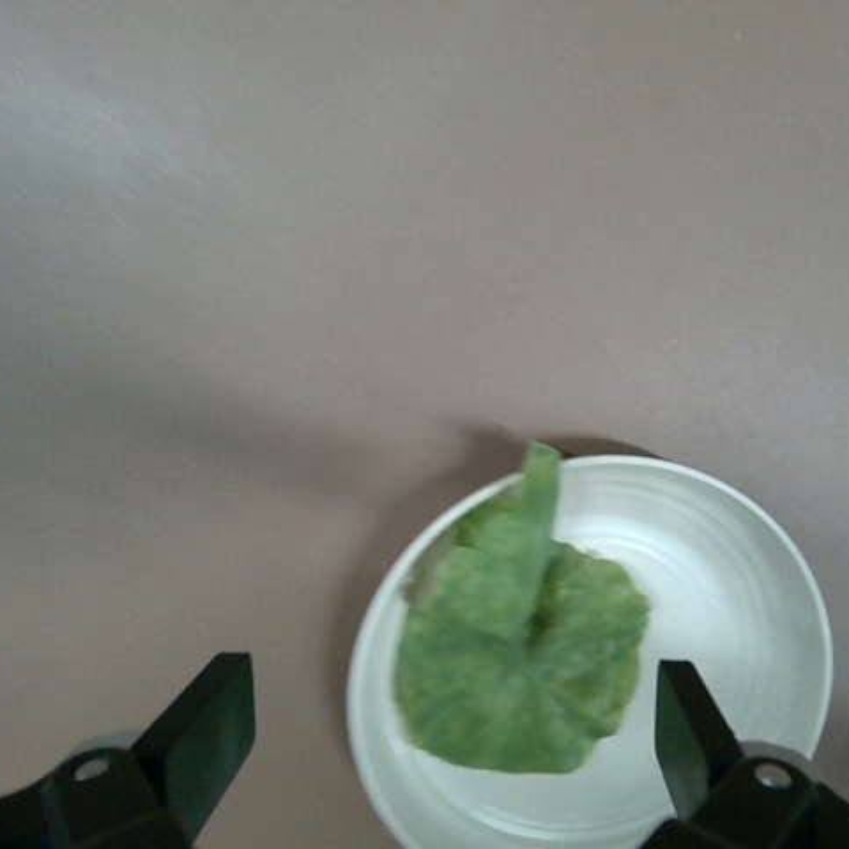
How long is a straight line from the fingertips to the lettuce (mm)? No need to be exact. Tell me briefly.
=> Looks like 116 mm.
